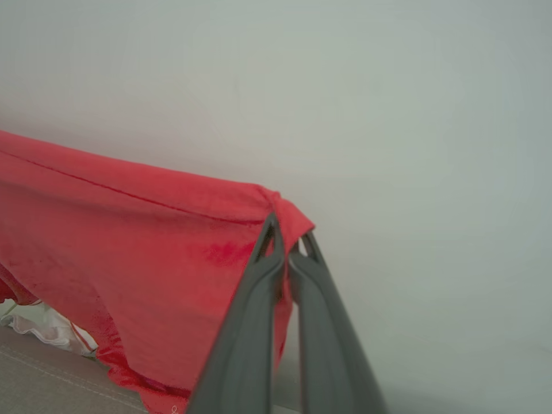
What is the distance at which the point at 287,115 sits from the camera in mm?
172

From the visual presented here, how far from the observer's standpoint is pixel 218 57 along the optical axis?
159 mm

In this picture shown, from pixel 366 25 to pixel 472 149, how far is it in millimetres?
96

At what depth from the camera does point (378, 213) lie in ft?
0.66

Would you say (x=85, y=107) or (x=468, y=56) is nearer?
(x=468, y=56)

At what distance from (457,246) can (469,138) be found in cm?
8.6

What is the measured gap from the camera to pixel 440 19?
130 mm

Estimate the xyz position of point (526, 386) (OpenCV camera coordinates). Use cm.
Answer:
(29.4, 21.1, 30.8)

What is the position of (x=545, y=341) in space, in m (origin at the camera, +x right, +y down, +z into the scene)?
(0.258, 0.130, 0.251)

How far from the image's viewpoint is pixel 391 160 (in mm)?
176

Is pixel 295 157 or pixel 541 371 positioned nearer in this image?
pixel 295 157

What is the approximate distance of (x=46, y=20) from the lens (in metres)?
0.16

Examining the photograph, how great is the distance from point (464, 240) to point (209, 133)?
0.652 ft

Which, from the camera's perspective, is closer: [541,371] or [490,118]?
[490,118]

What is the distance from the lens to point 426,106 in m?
0.15

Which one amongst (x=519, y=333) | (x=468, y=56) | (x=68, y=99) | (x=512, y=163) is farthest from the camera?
(x=519, y=333)

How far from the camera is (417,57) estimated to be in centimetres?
14.2

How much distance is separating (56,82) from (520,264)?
0.36 m

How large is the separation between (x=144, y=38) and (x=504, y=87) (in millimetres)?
201

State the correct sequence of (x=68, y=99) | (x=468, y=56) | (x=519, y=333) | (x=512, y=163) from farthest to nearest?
(x=519, y=333) > (x=68, y=99) > (x=512, y=163) > (x=468, y=56)

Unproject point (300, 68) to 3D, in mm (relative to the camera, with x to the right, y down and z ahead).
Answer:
(14, -77, 155)

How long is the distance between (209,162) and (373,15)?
13.3 cm

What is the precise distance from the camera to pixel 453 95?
0.487 ft
